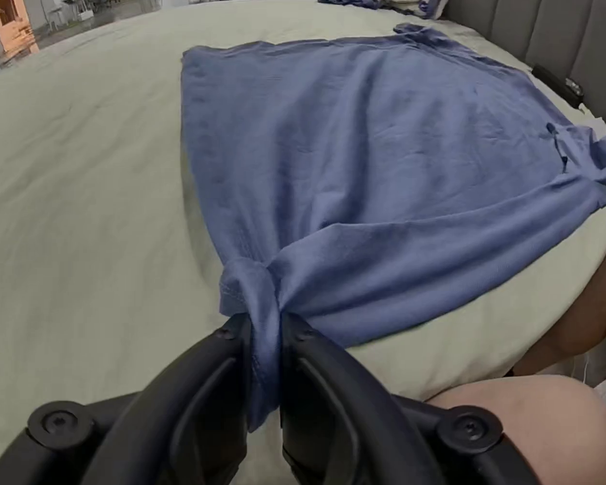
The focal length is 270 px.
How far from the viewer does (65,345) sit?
0.371 ft

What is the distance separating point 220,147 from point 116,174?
0.094m

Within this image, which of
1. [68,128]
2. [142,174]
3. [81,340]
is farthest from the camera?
[68,128]

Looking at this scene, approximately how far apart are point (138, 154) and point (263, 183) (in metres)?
0.126

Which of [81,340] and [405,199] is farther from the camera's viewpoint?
[405,199]

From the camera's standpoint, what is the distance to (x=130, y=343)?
0.123m

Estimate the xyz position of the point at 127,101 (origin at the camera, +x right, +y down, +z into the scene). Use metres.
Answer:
(-0.211, -0.166, 0.253)

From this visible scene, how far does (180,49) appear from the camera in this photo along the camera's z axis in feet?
1.158

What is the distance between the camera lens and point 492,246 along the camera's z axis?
0.521 feet

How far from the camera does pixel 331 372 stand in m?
0.074

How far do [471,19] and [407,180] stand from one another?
3.223ft

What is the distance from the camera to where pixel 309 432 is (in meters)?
0.075

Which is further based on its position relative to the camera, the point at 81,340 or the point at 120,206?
the point at 120,206

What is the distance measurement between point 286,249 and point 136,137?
0.194m

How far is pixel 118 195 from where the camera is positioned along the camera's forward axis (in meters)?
0.176

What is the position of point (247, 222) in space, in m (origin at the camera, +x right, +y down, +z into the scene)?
(-0.033, -0.011, 0.160)

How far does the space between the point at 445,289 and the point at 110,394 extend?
0.190 metres

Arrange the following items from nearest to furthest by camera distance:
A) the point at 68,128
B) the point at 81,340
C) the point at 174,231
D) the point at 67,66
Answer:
1. the point at 81,340
2. the point at 174,231
3. the point at 68,128
4. the point at 67,66

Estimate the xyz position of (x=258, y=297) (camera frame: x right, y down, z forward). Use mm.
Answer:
(-18, 23, 113)

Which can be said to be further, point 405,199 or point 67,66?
point 67,66

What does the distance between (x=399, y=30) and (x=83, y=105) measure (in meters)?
0.593

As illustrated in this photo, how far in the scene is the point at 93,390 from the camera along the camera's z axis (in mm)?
105

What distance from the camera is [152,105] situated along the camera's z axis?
0.811 feet
